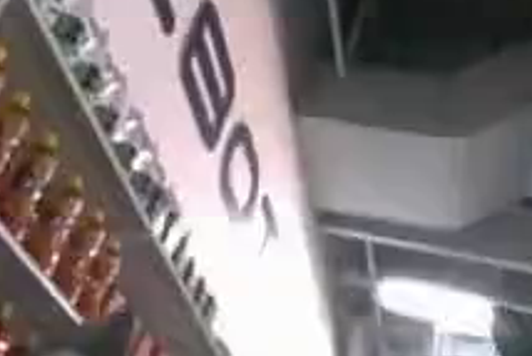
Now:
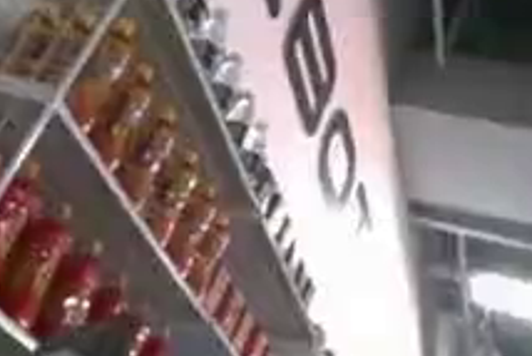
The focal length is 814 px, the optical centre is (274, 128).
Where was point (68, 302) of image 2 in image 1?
out of view
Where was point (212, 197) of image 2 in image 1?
[101, 221]
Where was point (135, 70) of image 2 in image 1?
[9, 97]
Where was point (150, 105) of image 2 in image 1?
[28, 132]
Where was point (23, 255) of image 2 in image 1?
out of view
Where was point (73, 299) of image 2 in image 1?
out of view
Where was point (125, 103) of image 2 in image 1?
out of view
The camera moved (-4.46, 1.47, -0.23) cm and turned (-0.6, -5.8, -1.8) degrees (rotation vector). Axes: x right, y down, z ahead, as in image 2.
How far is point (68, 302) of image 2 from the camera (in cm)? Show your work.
Same point in image 1: out of view, so can't triangulate
Depth ≈ 96.6 cm
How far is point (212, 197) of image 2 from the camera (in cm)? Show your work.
Same point in image 1: (101, 221)
Lens distortion: small
Corrected for the turn = (101, 221) rotated by (0.6, 5.8, 1.8) degrees = (183, 207)
Disparity in x = 183 - 212 = -29 px
Pixels from centre = 183 - 274 = -91 px
Depth = (focal length * move right - pixels from centre * move ahead) / disparity = (814 * (-4.46) - (-91) * (-0.23)) / (-29) = (-3630.44 - 20.93) / (-29) = -3651.37 / (-29) = 125.9 cm
